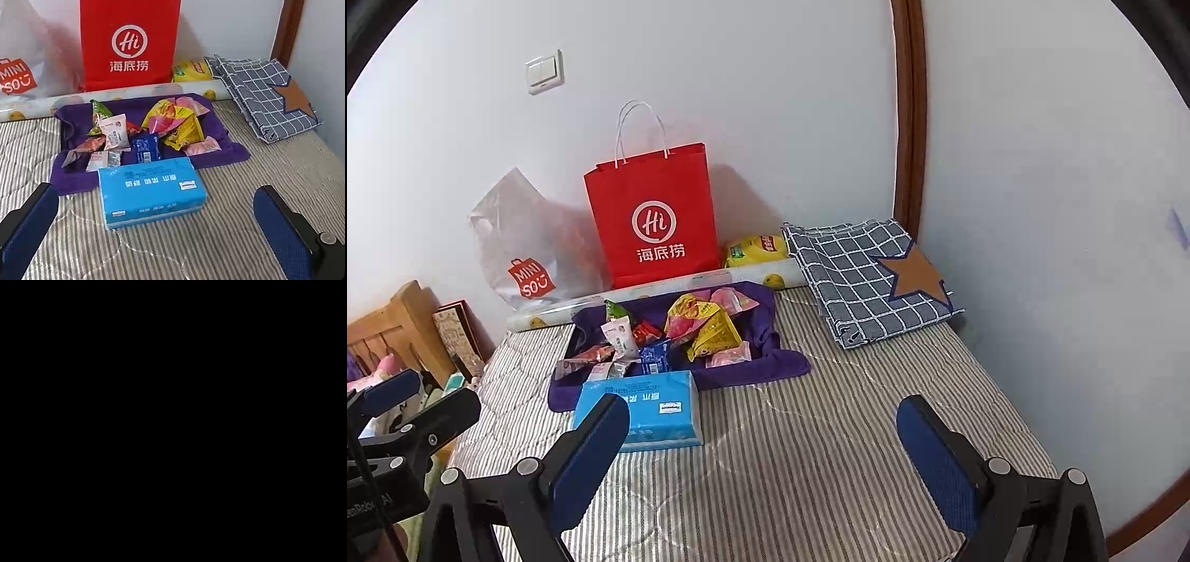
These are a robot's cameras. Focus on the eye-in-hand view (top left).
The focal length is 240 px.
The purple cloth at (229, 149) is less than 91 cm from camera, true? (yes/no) yes
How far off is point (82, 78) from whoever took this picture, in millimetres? 628 mm
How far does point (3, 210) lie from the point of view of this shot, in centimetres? 32.9 cm
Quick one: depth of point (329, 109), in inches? 26.1 in
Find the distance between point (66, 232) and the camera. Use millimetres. 331 mm
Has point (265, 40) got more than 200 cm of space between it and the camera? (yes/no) no
